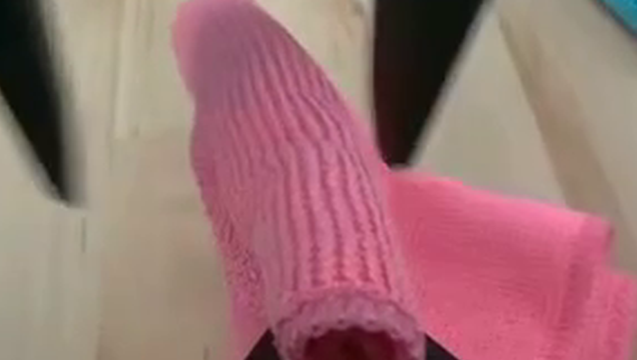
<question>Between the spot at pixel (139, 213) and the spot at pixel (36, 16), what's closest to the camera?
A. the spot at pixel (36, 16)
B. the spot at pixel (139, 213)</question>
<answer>A</answer>
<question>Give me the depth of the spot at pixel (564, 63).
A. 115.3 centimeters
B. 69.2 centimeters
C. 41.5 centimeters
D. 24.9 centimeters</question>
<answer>D</answer>
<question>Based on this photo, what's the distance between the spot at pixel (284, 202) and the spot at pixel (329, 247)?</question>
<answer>1.2 centimeters</answer>
